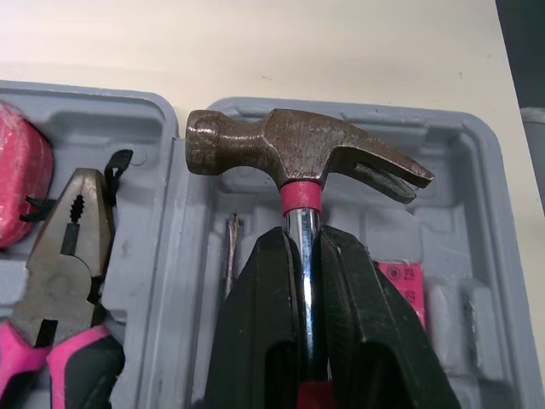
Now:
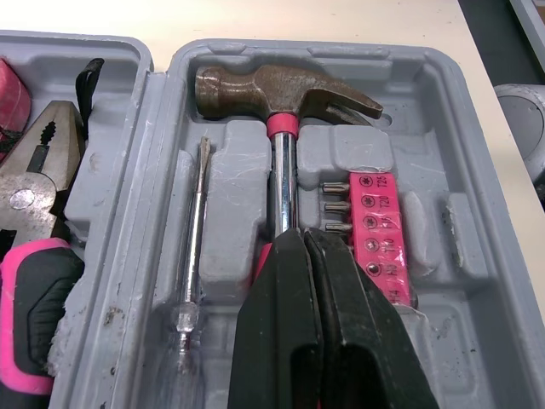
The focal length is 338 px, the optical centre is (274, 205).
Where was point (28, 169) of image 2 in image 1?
[62, 252]
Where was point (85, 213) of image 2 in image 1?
[122, 303]
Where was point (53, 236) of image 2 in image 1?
[92, 325]
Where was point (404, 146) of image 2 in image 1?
[432, 225]
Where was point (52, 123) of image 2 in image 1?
[80, 196]
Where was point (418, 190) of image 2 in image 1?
[442, 276]
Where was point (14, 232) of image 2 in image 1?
[56, 322]
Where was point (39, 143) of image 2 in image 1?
[69, 221]
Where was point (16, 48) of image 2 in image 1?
[35, 103]
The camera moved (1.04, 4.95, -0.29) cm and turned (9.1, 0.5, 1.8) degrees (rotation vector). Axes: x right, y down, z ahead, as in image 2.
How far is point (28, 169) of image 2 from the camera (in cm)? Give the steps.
In image 1: (62, 252)
Lens distortion: small
Corrected for the turn = (62, 252) rotated by (-9.1, -0.5, -1.8) degrees = (52, 316)
Parallax in y = 316 - 169 = 147 px
Pixels from centre = 316 - 205 = 111 px
Depth = (focal length · move down - pixels from centre · move ahead) / parallax = (338 · 4.95 - 111 · (-0.29)) / 147 = (1673.1 - (-32.19)) / 147 = 1705.29 / 147 = 11.6 cm
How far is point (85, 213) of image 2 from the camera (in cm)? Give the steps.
In image 1: (122, 303)
Lens distortion: small
Corrected for the turn = (122, 303) rotated by (-9.1, -0.5, -1.8) degrees = (113, 370)
Parallax in y = 370 - 213 = 157 px
Pixels from centre = 370 - 205 = 165 px
Depth = (focal length · move down - pixels from centre · move ahead) / parallax = (338 · 4.95 - 165 · (-0.29)) / 157 = (1673.1 - (-47.85)) / 157 = 1720.95 / 157 = 11.0 cm
